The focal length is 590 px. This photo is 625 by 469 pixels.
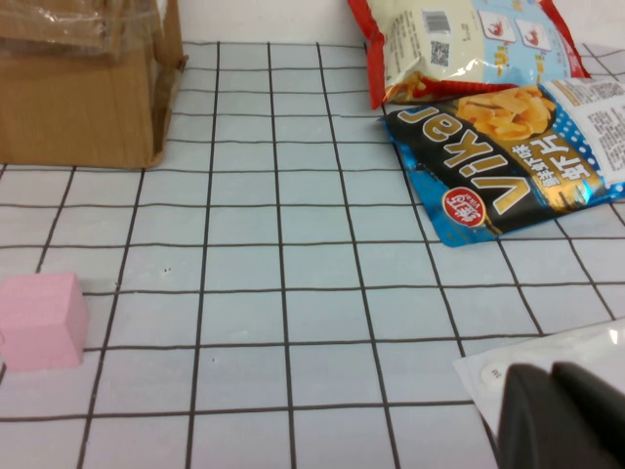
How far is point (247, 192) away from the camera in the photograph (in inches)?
16.97

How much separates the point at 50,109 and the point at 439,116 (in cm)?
28.5

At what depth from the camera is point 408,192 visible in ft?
1.465

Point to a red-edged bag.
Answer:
[459,40]

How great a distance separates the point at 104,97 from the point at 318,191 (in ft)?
0.523

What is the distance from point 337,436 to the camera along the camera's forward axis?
302 mm

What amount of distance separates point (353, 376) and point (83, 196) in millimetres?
225

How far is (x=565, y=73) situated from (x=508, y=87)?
60mm

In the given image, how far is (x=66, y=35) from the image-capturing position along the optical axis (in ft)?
1.125

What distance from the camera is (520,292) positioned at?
387 mm

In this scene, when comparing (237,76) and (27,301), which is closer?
(27,301)

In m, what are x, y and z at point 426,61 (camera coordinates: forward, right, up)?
(0.483, 0.094, 0.152)

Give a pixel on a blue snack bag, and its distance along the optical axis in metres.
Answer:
(508, 161), 0.432 metres

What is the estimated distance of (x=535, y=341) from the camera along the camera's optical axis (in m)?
0.357

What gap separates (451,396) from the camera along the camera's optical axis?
32.5cm

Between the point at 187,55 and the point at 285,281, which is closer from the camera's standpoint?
the point at 285,281

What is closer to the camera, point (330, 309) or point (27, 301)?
point (27, 301)

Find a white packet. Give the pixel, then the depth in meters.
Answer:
(562,353), 0.353 meters

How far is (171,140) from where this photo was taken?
467mm

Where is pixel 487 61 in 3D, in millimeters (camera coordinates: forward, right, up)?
(497, 148, 156)
